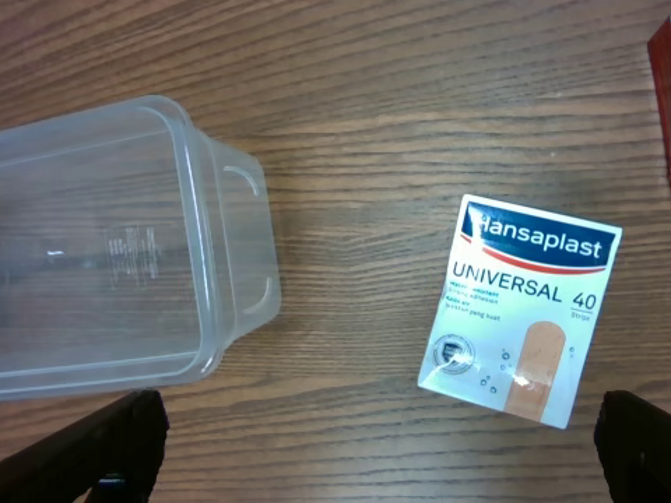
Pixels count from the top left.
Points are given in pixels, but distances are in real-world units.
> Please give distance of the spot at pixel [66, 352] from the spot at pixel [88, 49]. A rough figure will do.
Roughly 0.23 meters.
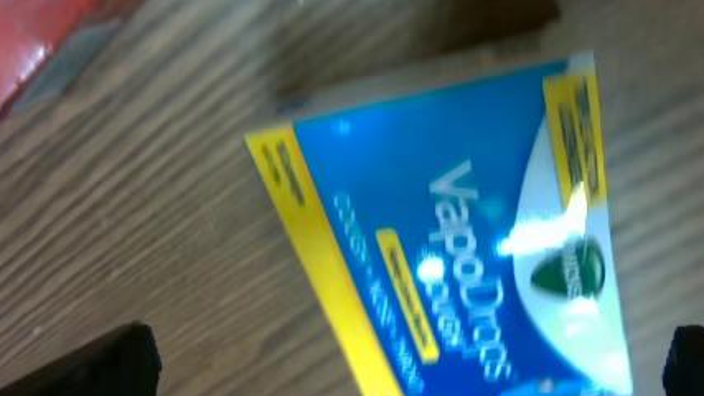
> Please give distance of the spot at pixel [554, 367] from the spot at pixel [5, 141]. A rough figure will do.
Roughly 0.17 meters.
